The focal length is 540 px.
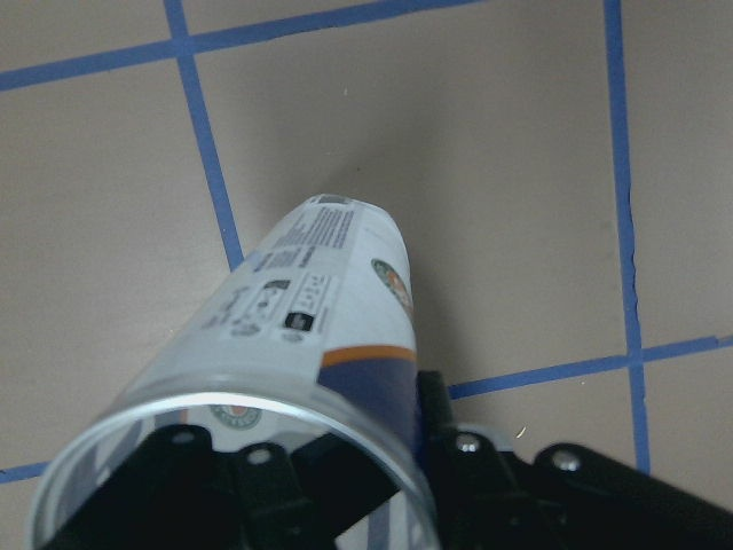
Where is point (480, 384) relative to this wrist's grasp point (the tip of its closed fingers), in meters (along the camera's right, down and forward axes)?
(0.057, 0.034, 0.192)

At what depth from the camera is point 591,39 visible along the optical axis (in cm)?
30.5

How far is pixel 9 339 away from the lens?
335 mm

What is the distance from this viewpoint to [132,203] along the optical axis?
31.7cm

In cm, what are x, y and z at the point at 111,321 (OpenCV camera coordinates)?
(-16.5, 3.0, 33.4)

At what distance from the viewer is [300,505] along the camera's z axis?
0.086 meters

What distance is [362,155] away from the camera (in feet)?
1.034

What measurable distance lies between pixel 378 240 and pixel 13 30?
0.241m

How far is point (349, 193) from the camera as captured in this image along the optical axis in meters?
0.320

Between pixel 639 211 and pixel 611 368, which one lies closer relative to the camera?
pixel 639 211

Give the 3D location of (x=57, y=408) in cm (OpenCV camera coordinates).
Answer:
(-20.6, 8.8, 34.7)

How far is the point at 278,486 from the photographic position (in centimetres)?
10.0

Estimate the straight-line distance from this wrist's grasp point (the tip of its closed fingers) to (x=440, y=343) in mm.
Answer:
188

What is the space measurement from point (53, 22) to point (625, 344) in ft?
1.283

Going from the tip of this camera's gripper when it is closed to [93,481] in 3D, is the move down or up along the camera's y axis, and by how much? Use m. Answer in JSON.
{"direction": "down", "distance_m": 0.021}

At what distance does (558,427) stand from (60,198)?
1.135ft

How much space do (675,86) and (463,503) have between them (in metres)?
0.305

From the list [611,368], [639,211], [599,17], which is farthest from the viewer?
[611,368]

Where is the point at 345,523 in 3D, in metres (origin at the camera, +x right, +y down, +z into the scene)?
(-0.005, 0.038, 0.082)

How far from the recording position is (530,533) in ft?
0.258

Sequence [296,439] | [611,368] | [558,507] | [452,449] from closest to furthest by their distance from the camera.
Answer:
[558,507]
[452,449]
[296,439]
[611,368]

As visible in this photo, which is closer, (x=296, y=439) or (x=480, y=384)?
(x=296, y=439)

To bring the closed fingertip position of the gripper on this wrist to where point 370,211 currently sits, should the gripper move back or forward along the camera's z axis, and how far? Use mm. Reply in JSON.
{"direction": "forward", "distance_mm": 124}

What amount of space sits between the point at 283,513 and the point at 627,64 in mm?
317

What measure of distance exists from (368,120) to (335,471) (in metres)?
0.243

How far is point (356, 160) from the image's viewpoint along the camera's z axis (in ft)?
1.036

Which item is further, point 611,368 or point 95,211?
point 611,368
